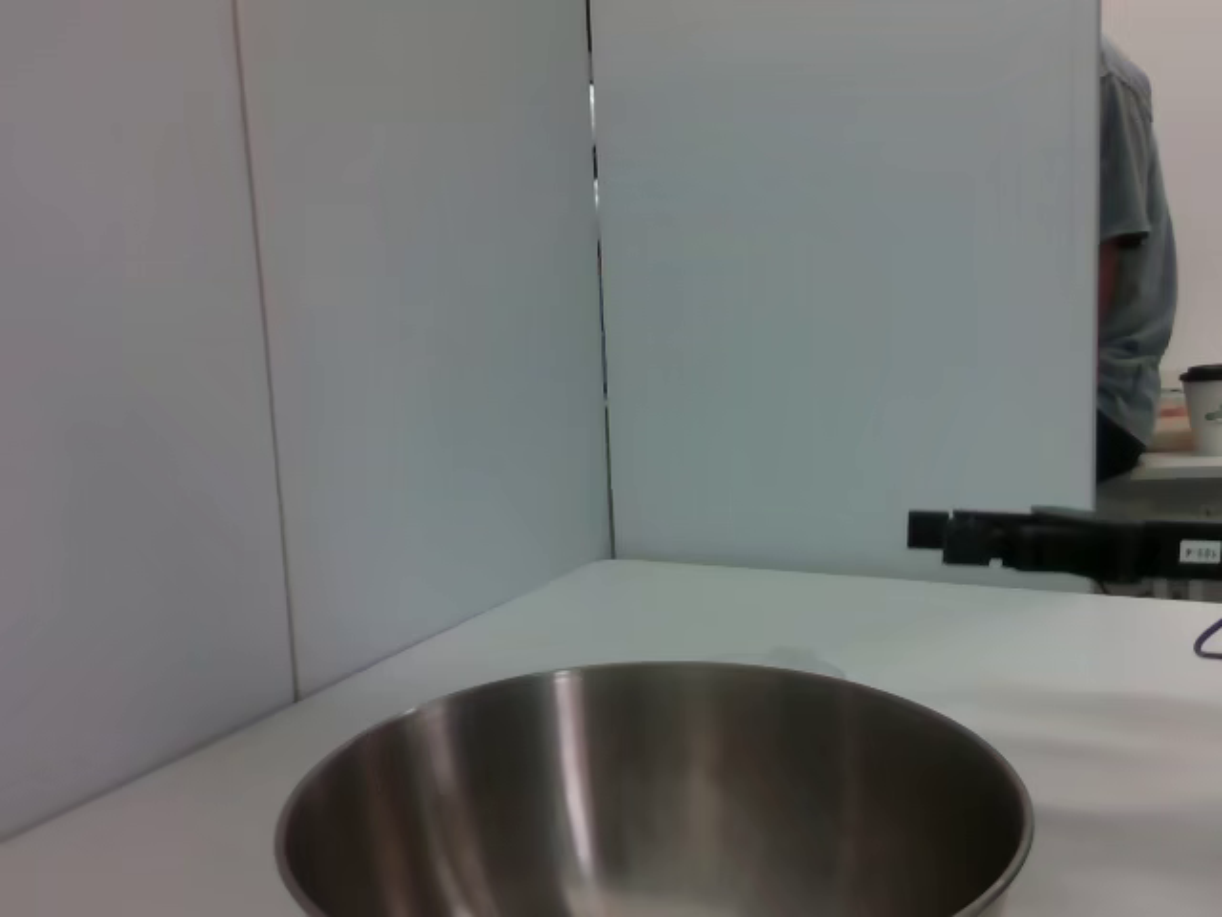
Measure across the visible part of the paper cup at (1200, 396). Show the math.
Physical size: about 12.3 cm
Edge pixels: (1200, 365), (1200, 453)
Size in the image = 453 - 365 = 88 px
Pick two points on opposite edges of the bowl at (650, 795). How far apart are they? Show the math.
Physical size: about 21.3 cm
Edge pixels: (294, 789), (1024, 789)
Size in the image = 1024 - 294 = 730 px
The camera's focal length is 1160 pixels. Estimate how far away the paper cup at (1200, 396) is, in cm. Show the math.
Depth = focal length * physical size / size in the image = 1160 * 12.3 / 88 = 162.1 cm
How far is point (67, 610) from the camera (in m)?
0.570
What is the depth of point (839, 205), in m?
0.920
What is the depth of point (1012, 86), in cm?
84.7
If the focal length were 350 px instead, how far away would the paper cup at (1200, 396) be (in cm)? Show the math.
Depth = focal length * physical size / size in the image = 350 * 12.3 / 88 = 48.9 cm
